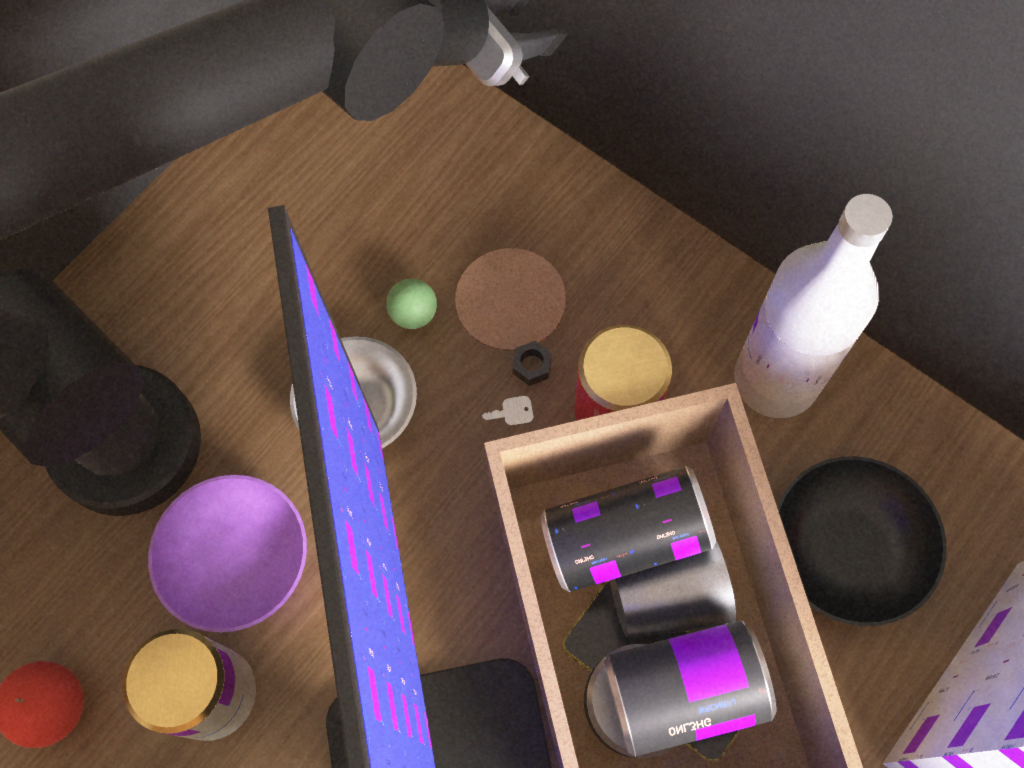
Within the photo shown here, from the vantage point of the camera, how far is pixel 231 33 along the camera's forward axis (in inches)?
29.21

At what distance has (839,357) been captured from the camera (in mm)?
888

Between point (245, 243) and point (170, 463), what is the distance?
0.750 feet

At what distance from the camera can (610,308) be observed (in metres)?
1.050

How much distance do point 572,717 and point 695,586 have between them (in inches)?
5.93

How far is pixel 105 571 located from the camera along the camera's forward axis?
97.8 cm

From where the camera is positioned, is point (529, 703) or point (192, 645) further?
point (529, 703)

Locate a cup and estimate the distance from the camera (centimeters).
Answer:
[676, 596], 88.6 centimeters

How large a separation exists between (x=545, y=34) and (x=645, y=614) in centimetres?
50.3

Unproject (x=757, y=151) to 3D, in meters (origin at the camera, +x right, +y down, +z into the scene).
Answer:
(0.223, -0.212, 1.055)

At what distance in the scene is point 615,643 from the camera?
0.937m

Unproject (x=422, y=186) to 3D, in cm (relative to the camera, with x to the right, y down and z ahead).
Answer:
(-8.5, -18.7, 109.7)

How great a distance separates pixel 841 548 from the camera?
0.967 metres

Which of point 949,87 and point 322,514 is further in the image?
point 949,87

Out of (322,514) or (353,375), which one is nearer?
(322,514)

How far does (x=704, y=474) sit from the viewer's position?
992mm

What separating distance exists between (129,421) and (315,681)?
10.13 inches

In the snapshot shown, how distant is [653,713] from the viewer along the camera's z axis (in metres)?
0.812
